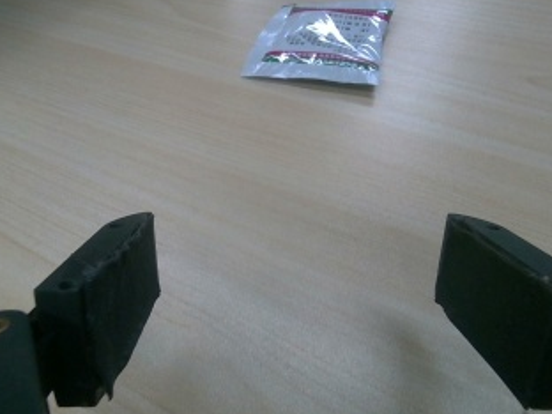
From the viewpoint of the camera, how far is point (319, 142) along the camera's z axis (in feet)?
0.547

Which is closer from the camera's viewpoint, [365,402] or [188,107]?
[365,402]

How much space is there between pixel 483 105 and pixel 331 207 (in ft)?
0.316

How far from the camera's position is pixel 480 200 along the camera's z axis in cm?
14.7

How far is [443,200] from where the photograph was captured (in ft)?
0.482

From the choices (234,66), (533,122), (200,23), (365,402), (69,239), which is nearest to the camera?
(365,402)

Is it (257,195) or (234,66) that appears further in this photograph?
(234,66)

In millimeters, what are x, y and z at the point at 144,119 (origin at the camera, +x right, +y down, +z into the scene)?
(-62, -41, 178)

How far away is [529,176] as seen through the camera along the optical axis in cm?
15.4

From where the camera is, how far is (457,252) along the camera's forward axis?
8.6 centimetres

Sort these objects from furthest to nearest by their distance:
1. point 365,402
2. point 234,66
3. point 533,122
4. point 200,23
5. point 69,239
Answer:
point 200,23
point 234,66
point 533,122
point 69,239
point 365,402

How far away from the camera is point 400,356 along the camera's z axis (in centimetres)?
11.2

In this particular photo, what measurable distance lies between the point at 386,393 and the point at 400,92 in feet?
0.451

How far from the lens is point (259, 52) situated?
0.680ft

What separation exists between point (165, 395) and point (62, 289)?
0.059m

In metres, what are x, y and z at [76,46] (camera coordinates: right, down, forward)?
(-0.117, -0.094, 0.220)

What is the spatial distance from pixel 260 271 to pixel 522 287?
0.077 meters

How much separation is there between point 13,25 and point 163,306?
23.0cm

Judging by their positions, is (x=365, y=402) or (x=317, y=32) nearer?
(x=365, y=402)

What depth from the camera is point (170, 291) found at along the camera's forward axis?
0.124 m

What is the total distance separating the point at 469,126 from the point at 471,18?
102 mm

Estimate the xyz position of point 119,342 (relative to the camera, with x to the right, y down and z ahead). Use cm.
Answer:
(-3.0, 2.6, 7.2)

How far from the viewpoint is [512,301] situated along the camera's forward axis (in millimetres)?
72
